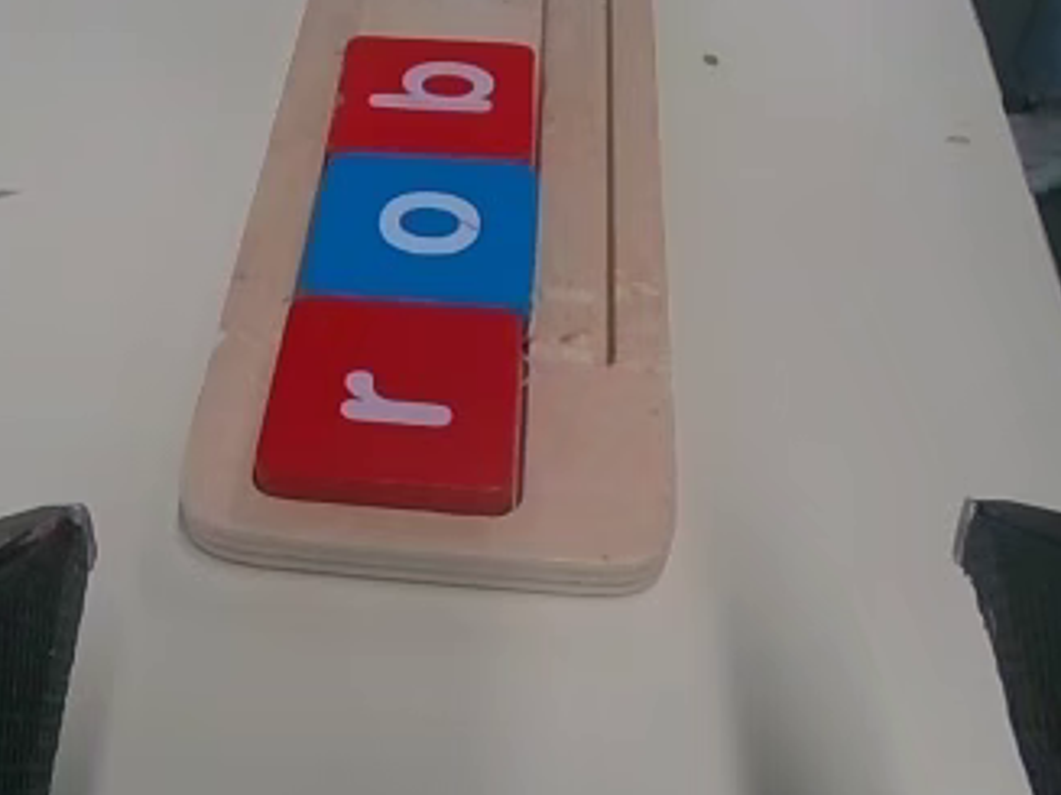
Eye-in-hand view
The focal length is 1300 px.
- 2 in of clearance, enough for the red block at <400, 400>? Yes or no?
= yes
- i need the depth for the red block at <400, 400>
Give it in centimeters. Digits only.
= 16.5
